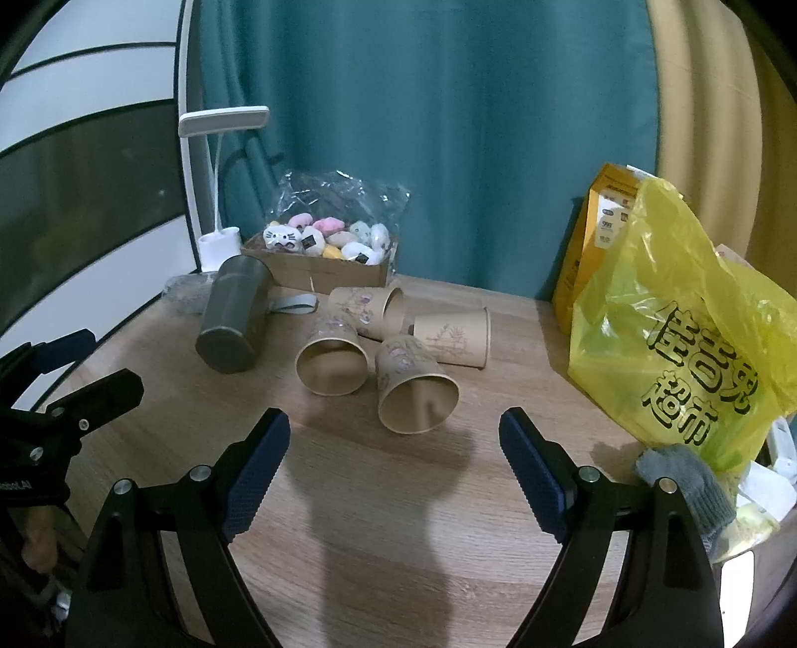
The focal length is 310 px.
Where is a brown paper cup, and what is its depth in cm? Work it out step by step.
Pixel: (419, 397)
Endpoints: (376, 354), (438, 424)
Apparent size = √((438 - 376)² + (424 - 354)²) = 94 px
Actual size ≈ 10.3 cm
Depth = focal length × actual size / apparent size = 310 × 10.3 / 94 = 34.0 cm
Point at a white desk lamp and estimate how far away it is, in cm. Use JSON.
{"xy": [222, 243], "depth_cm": 54.9}
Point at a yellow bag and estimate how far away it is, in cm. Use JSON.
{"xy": [657, 361], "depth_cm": 25.5}
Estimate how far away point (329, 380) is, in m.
0.357
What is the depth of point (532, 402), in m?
0.338
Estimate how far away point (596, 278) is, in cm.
31.3
